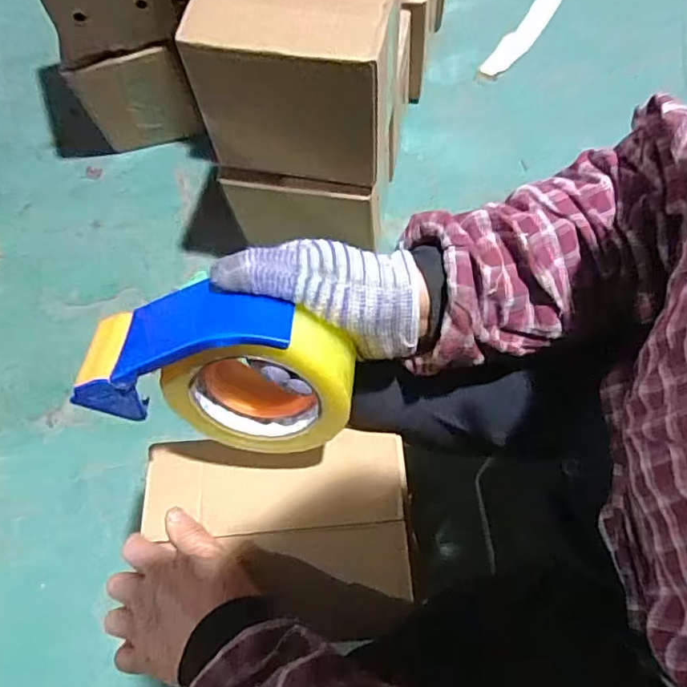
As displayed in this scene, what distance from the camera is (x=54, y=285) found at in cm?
89.0

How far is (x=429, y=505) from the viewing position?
69.4 centimetres

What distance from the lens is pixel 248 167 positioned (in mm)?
708

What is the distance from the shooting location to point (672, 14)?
39.31 inches

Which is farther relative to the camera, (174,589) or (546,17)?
(546,17)

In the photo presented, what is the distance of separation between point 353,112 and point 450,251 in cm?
34.8

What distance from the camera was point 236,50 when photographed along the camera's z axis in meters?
0.573

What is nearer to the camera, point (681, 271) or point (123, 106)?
point (681, 271)

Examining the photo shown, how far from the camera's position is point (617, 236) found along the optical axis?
343mm

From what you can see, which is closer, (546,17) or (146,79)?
(146,79)

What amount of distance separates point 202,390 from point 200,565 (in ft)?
0.385

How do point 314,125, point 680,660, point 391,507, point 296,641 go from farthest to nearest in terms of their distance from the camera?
point 314,125 → point 391,507 → point 296,641 → point 680,660

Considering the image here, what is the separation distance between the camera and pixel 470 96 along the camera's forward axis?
0.955 m

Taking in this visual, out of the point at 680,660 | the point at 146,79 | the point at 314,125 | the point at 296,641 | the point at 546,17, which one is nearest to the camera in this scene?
the point at 680,660

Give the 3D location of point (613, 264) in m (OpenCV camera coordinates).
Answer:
(0.174, -0.049, 0.352)

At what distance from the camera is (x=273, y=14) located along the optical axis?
1.914 ft

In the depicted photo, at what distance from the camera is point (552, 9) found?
1.014 metres

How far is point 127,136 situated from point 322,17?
1.638 ft

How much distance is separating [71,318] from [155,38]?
0.415 metres

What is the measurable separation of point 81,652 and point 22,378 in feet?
1.315

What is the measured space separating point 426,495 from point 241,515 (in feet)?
1.195

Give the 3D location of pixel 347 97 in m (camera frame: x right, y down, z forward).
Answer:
(0.006, -0.249, 0.595)

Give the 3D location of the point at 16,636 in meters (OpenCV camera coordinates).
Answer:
(-0.412, 0.374, 0.681)
